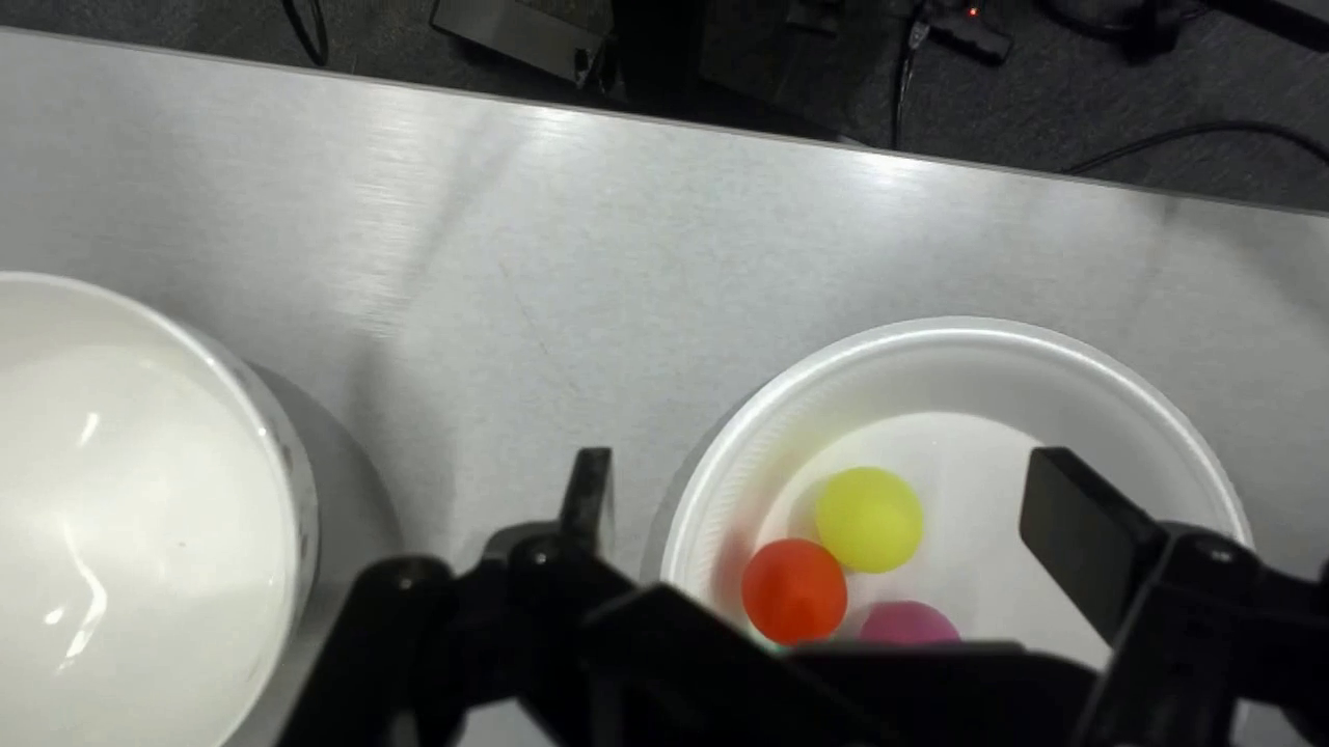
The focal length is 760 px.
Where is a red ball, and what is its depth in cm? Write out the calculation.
Position in the image: (794, 591)
Edge pixels: (742, 595), (846, 586)
Size in pixels = √((846 - 742)² + (595 - 586)²) = 104 px
Actual size ≈ 3.8 cm
Distance = focal length · actual size / size in pixels = 760 · 3.8 / 104 = 27.8 cm
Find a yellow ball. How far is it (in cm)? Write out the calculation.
Position in the image: (871, 519)
Edge pixels: (814, 519), (923, 519)
Size in pixels = 923 - 814 = 109 px
Actual size ≈ 3.9 cm
Distance = focal length · actual size / size in pixels = 760 · 3.9 / 109 = 27.2 cm
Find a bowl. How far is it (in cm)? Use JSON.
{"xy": [126, 498], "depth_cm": 30.1}
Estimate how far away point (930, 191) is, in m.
0.31
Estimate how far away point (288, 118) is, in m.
0.31
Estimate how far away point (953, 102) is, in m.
1.03
